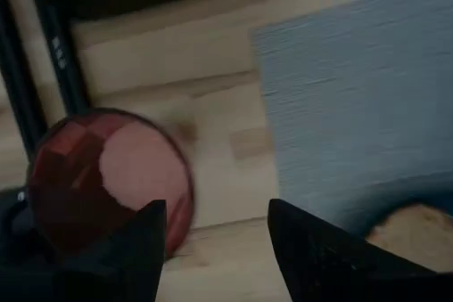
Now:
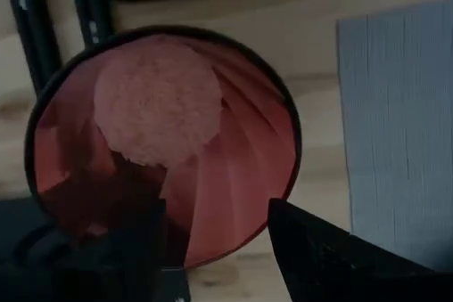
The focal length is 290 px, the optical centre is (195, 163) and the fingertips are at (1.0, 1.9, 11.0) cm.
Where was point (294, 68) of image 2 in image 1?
[216, 69]
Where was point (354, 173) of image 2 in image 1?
[279, 150]
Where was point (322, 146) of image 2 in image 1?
[249, 130]
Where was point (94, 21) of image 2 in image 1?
[56, 38]
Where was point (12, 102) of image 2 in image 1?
out of view
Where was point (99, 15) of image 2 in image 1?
[60, 33]
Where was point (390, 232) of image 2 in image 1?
[313, 198]
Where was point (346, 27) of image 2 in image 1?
[259, 33]
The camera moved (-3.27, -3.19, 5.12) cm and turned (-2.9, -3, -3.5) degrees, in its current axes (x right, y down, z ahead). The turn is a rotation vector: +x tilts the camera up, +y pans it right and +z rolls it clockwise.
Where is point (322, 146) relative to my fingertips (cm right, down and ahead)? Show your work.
Match in image 1: (249, 130)
Lens distortion: small
Without the rotation = (249, 130) rotated by (2.9, 3, 3.5) degrees = (268, 118)
Parallax in x = 268 − 322 = -54 px
Pixels from centre = 268 − 195 = 73 px
Depth = (focal length × move right − pixels from centre × move ahead) ÷ parallax = (290 × (-3.27) − 73 × 5.12) ÷ (-54) = (-948.3 − 373.76) ÷ (-54) = -1322.06 ÷ (-54) = 24.5 cm
Right of the camera = (x − centre x) × depth ÷ focal length = (322 − 195) × 24.5 ÷ 290 = 10.7 cm
Down from the camera = (y − centre y) × depth ÷ focal length = (146 − 163) × 24.5 ÷ 290 = -1.4 cm
Offset = (right, down, depth) − fingertips = (10.7, -1.4, 24.5) − (1.0, 1.9, 11.0) = (9.7, -3.3, 13.5) cm
Between the fingers? no
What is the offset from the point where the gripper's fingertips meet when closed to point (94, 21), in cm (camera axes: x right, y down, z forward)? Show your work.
Match in image 1: (56, 38)
Lens distortion: small
Without the rotation = (56, 38) rotated by (2.9, 3, 3.5) degrees = (79, 15)
Parallax in x = 79 − 94 = -15 px
Pixels from centre = 79 − 195 = -116 px
Depth = (focal length × move right − pixels from centre × move ahead) ÷ parallax = (290 × (-3.27) − (-116) × 5.12) ÷ (-15) = (-948.3 − (-593.92)) ÷ (-15) = -354.38 ÷ (-15) = 23.6 cm
Right of the camera = (x − centre x) × depth ÷ focal length = (94 − 195) × 23.6 ÷ 290 = -8.2 cm
Down from the camera = (y − centre y) × depth ÷ focal length = (21 − 163) × 23.6 ÷ 290 = -11.6 cm
Offset = (right, down, depth) − fingertips = (-8.2, -11.6, 23.6) − (1.0, 1.9, 11.0) = (-9.2, -13.5, 12.6) cm
Between the fingers? no
